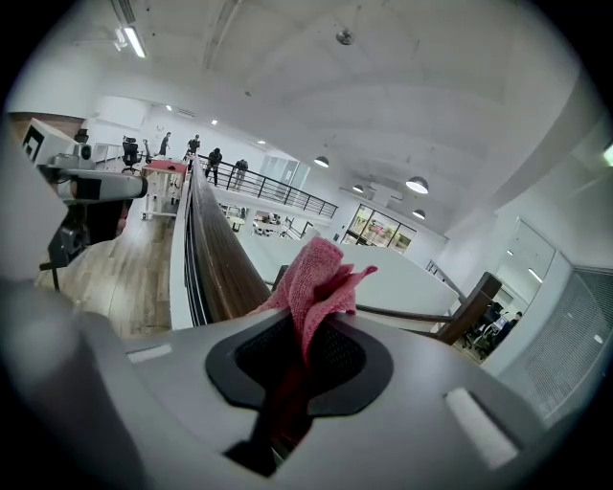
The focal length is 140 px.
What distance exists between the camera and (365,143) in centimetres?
351.4

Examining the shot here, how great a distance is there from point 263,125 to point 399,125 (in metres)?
3.734

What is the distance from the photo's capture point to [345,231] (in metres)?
7.412

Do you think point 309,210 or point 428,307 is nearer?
point 428,307

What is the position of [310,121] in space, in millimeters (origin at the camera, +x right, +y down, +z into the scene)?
(156, -3609, 3642)

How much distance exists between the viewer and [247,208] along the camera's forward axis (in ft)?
15.219

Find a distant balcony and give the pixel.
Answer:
(207, 158)

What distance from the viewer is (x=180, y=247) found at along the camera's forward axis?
120.2 cm

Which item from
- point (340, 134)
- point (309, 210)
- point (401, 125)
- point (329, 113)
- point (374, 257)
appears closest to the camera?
point (374, 257)

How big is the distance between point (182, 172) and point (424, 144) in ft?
14.849

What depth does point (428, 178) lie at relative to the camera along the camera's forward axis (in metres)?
3.179

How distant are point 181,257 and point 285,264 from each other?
1.352 meters

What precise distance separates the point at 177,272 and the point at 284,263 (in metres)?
1.405

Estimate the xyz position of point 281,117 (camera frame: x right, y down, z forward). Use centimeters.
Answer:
(-73.9, -369.5, 353.2)

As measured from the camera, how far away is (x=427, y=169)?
2.912 metres

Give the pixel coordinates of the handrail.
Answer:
(215, 257)

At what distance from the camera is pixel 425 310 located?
893 mm

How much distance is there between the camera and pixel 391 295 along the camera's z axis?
3.639ft

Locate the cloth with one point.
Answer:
(313,282)

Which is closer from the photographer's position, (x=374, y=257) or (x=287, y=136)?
(x=374, y=257)
